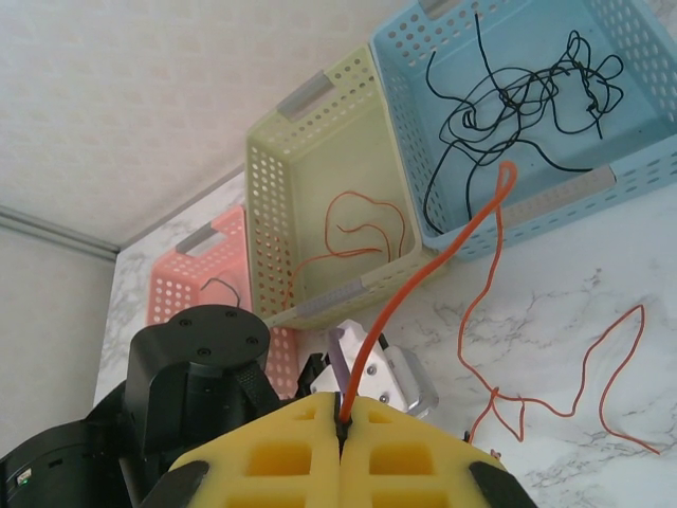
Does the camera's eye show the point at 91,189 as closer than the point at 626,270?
No

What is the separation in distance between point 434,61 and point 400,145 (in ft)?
0.580

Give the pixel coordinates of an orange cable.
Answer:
(421, 274)

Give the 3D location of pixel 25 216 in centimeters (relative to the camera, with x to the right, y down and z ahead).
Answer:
(-61.5, -8.0, 81.4)

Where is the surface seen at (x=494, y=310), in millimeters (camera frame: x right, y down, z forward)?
(141, 48, 378)

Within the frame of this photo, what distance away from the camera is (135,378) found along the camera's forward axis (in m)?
0.213

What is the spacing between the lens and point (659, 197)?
32.7 centimetres

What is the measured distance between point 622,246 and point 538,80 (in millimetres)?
191

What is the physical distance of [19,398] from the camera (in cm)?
72.9

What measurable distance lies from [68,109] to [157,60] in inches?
6.53

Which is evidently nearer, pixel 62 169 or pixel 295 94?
pixel 295 94

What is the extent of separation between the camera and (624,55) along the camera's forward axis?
1.188 ft

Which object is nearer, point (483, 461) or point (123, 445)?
point (483, 461)

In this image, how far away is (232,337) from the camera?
23.5 cm

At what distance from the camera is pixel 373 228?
0.488 metres

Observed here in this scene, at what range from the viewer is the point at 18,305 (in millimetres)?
779

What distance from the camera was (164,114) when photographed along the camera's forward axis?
2.036 ft

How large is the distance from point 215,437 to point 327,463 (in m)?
0.185
